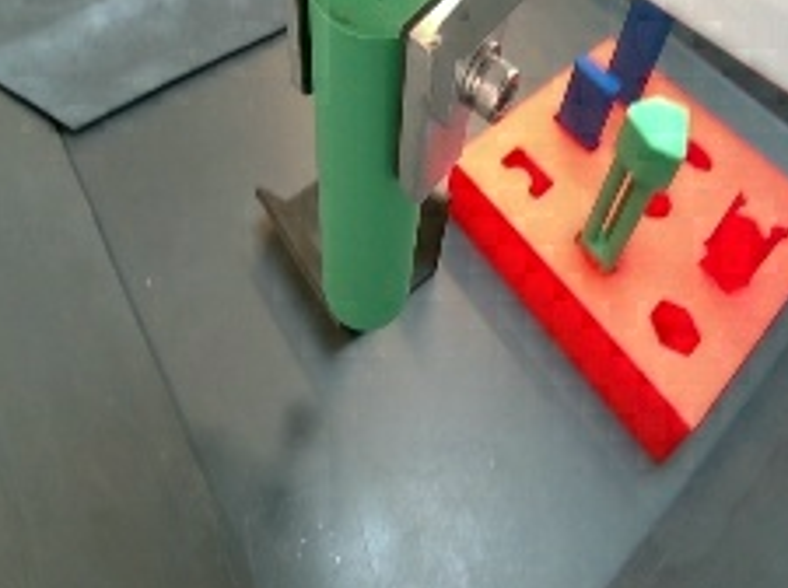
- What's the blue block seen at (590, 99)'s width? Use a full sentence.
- The breadth of the blue block seen at (590, 99) is about 3.7 cm.
